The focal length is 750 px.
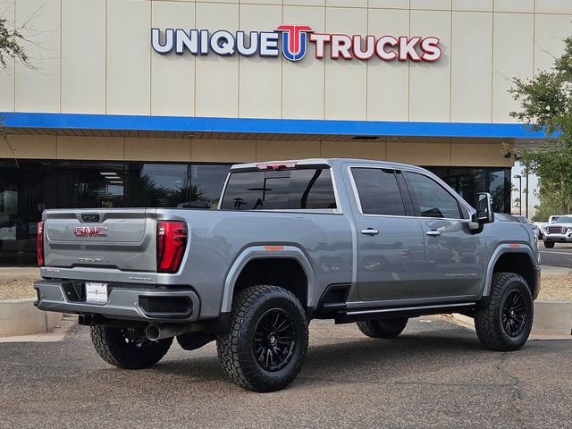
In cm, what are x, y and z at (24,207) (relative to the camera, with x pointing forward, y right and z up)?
(1942, -677, 17)

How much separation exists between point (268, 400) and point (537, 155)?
36.1 feet

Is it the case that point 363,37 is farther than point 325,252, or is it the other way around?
point 363,37

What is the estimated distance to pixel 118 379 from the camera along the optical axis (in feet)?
22.8

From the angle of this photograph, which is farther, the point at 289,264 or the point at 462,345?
the point at 462,345

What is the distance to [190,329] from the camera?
6039mm

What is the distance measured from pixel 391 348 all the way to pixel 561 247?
35.3m

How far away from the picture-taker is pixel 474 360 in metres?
8.03

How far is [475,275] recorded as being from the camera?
828cm

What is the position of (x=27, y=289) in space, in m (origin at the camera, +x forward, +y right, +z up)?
(13.66, -4.71, -1.36)

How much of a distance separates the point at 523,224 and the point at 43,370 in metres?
5.66

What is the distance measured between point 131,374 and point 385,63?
14.3m

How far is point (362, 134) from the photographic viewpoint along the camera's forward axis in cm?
1869

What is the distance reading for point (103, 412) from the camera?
225 inches

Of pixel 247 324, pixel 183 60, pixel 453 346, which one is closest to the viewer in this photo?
pixel 247 324

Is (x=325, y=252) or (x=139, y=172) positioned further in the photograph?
(x=139, y=172)

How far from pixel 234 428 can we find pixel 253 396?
938mm

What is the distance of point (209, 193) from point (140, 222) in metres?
14.1

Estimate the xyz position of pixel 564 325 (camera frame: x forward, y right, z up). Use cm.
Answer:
(1018, 378, -151)

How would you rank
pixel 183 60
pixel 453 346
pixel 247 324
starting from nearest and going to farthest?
pixel 247 324 < pixel 453 346 < pixel 183 60

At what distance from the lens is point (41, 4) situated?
1877 cm

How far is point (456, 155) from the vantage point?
20.6 meters

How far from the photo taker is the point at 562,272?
18.7 meters
